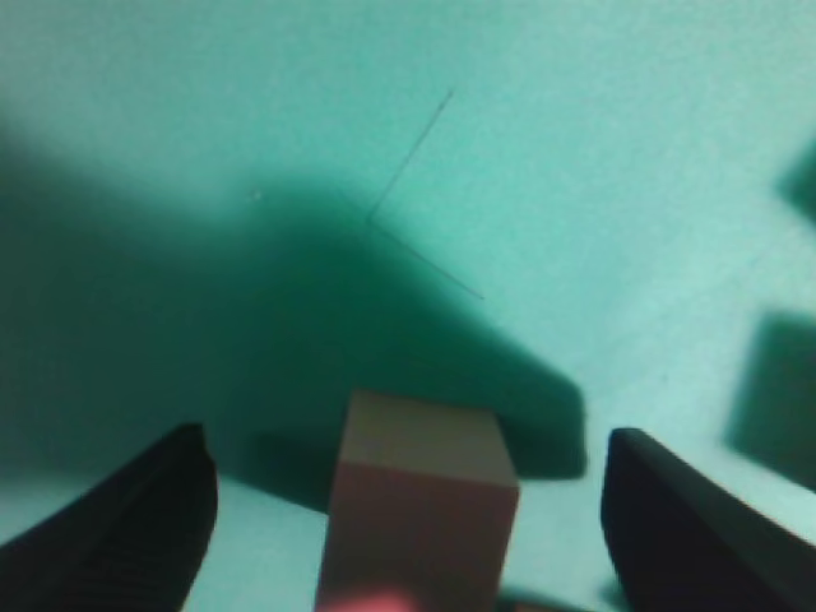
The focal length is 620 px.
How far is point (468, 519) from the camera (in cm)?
9.8
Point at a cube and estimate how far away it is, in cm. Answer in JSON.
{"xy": [421, 511], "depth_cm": 9.7}
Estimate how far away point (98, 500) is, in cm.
8.8
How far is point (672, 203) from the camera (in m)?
0.12
